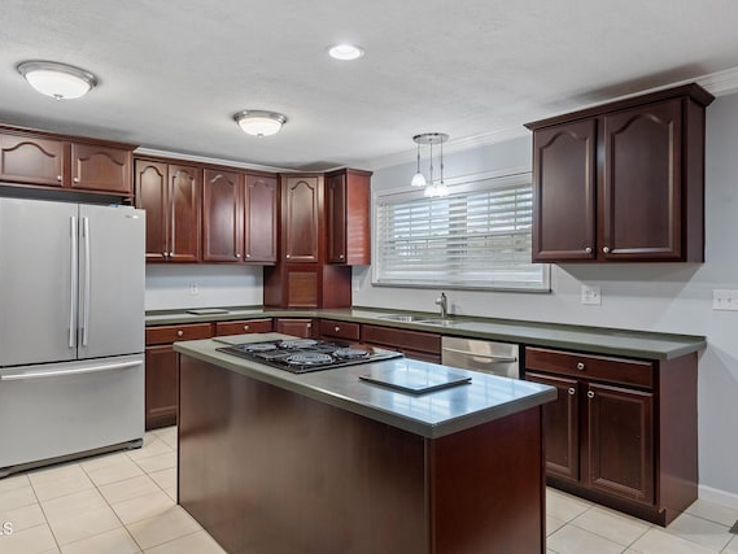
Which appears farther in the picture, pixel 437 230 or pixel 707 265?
pixel 437 230

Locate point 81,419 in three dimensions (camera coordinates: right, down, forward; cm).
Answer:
(-190, 94, 334)

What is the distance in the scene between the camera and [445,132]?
3932 millimetres

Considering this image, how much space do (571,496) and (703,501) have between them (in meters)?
0.69

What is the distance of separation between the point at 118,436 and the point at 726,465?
3729 mm

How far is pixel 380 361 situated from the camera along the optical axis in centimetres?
225

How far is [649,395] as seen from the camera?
8.30ft

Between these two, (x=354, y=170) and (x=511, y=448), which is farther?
(x=354, y=170)

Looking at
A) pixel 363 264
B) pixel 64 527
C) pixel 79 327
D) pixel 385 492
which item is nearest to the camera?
pixel 385 492

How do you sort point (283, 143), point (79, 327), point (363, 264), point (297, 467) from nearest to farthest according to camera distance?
1. point (297, 467)
2. point (79, 327)
3. point (283, 143)
4. point (363, 264)

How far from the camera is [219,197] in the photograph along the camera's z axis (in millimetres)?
4584

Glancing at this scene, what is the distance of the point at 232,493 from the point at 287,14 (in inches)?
82.1

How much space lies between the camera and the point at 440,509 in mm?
1438

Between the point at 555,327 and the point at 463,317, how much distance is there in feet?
2.78

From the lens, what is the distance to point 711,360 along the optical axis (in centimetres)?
284

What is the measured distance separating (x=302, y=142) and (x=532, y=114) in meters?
1.80

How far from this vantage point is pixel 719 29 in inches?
88.5

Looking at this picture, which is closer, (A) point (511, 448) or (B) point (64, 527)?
(A) point (511, 448)

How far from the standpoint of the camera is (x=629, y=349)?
2.57 meters

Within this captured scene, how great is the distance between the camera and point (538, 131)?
324cm

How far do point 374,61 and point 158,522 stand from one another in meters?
2.57

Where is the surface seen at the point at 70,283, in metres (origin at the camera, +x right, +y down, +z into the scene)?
(-1.92, 0.04, 3.26)

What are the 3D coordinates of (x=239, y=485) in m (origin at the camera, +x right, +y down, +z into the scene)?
(-0.57, 0.92, 2.25)
